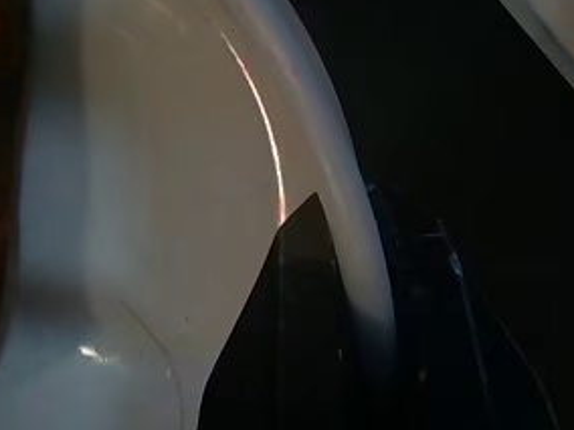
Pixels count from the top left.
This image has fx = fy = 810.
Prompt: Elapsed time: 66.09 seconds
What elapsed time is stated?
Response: 66.09 seconds

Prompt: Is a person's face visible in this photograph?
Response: No, it is not.

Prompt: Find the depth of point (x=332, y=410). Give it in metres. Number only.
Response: 0.070

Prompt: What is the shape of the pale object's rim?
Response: Curved, like an arc.

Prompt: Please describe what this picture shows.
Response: The picture shows a dark, pointed gripper finger in front of the curved rim of a glossy, pale object, with a very dark area on the right.

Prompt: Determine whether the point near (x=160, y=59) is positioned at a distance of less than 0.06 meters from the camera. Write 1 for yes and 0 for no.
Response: 0

